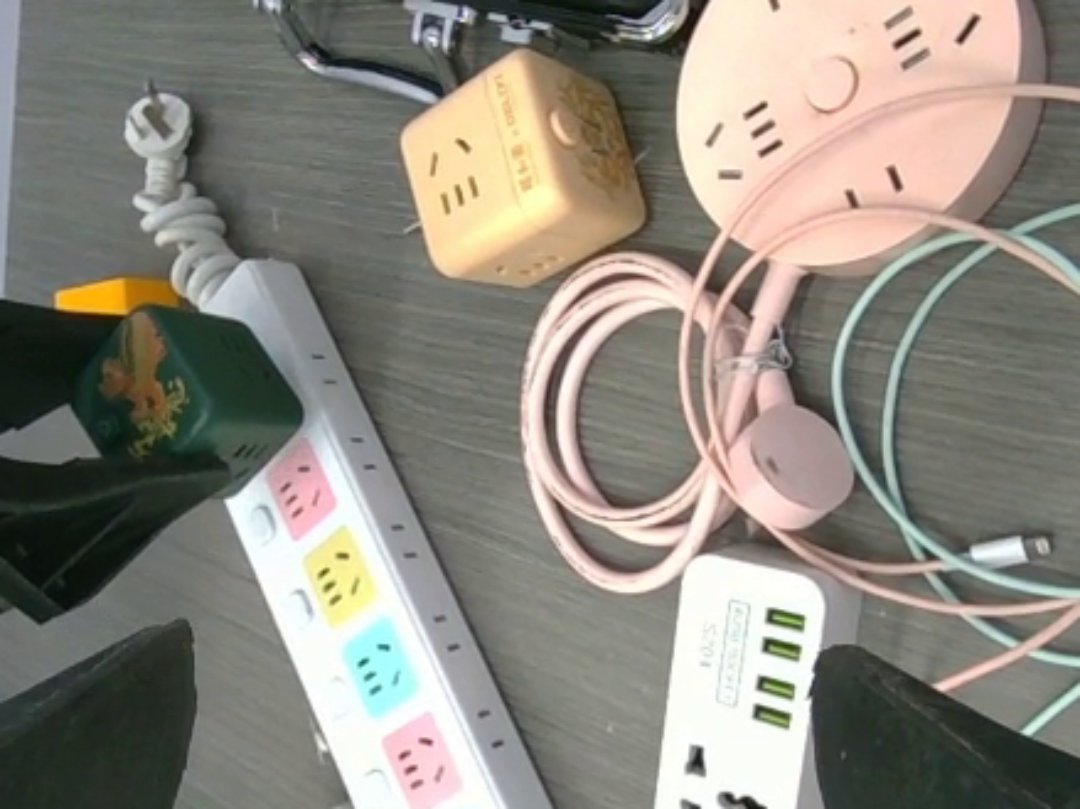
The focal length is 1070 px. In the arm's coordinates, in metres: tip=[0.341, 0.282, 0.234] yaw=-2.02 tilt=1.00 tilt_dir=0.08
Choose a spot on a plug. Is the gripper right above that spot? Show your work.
Plug: pixel (517, 148)
Going straight down, the gripper lands at: (946, 560)
Gap right in the image ≈ -0.117 m
Gap up in the image ≈ 0.126 m
Image right, in the arm's axes = (cos(yaw), sin(yaw)) = (cos(-2.02), sin(-2.02)) = (-0.434, -0.901)
Image up, in the arm's axes = (-sin(yaw), cos(yaw)) = (0.901, -0.434)
Move = gap right * image right + gap up * image up = -0.117 * (-0.434, -0.901) + 0.126 * (0.901, -0.434) = (0.164, 0.051) m
Target = tip + move = (0.341, 0.282) + (0.164, 0.051) = (0.505, 0.333) m
Length of the move = sqrt(0.164^2 + 0.051^2) = 0.172 m
Lined up (within 0.02 m)? 0.172 >= 0.02, so no
